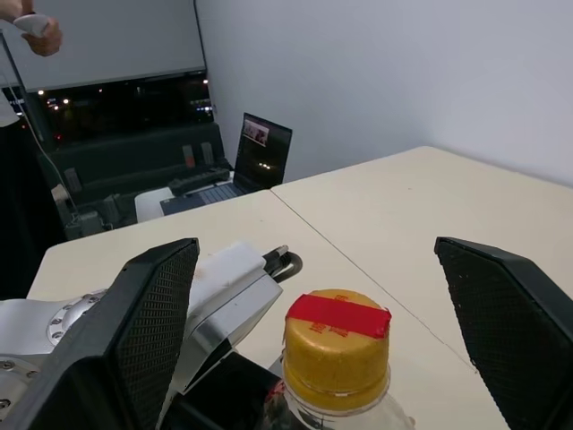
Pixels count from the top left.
Of the yellow cap @ column 335, row 367 and the laptop @ column 265, row 141, nearest the camera position is the yellow cap.
The estimated width of the yellow cap @ column 335, row 367 is 0.03 meters.
